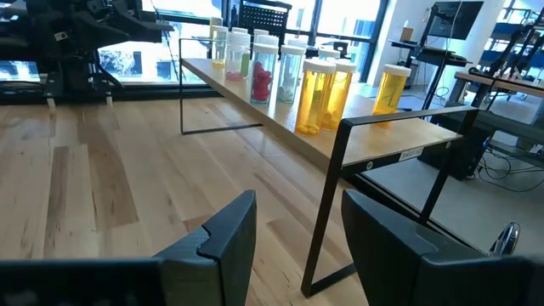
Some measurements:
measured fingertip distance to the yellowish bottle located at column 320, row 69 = 5.8 in.
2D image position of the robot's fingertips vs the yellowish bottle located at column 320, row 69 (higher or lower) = Lower.
